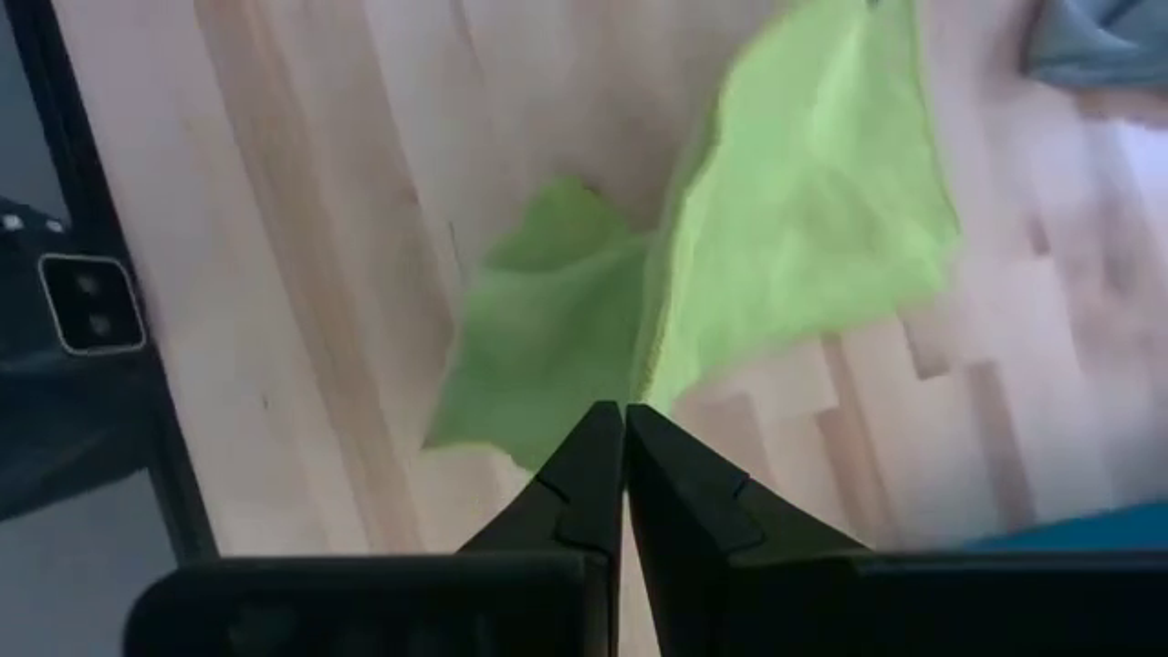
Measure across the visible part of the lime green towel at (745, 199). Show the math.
True size ≈ 25.2 cm
Edges: (463, 324), (930, 119)
Size in the image = √((930 − 463)² + (324 − 119)²) = 510 px
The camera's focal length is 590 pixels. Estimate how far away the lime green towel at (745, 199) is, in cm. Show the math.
Distance = focal length × true size ÷ size in the image = 590 × 25.2 ÷ 510 = 29.2 cm
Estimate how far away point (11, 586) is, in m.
0.281
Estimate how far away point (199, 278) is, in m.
0.283
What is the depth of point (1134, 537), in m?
0.282
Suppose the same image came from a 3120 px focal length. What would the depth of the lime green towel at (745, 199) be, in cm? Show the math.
Distance = focal length × true size ÷ size in the image = 3120 × 25.2 ÷ 510 = 154.2 cm
